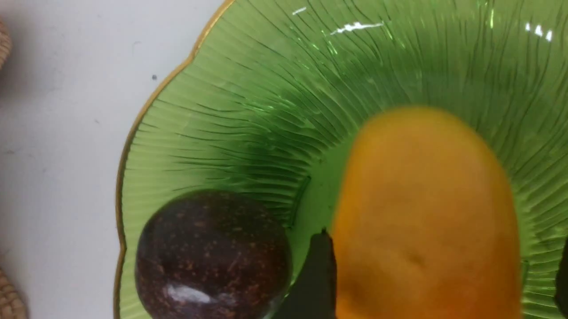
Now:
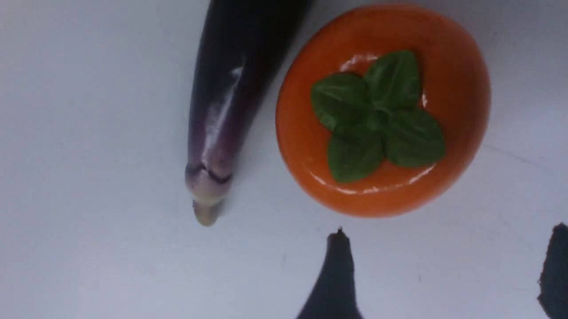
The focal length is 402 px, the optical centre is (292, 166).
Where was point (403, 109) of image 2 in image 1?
out of view
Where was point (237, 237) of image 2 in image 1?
out of view
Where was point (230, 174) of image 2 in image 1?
out of view
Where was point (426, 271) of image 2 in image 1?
out of view
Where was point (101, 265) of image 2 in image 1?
out of view
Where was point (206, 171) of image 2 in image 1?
out of view
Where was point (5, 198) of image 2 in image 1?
out of view
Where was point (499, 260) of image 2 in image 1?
out of view
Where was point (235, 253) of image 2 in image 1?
out of view
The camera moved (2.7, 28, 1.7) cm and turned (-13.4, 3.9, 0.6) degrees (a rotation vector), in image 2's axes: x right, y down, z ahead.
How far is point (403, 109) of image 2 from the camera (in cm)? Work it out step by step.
Match in image 1: out of view, so can't triangulate
Depth by eye ≈ 15.0 cm
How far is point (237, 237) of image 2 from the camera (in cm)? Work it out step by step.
Match in image 1: out of view, so can't triangulate
Depth by eye ≈ 24.2 cm
